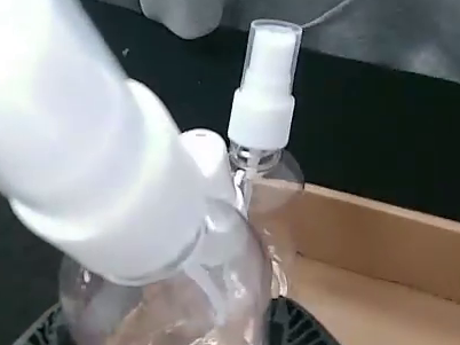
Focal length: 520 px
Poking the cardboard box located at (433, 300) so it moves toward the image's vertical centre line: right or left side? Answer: right
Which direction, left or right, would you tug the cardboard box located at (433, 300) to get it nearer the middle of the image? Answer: left
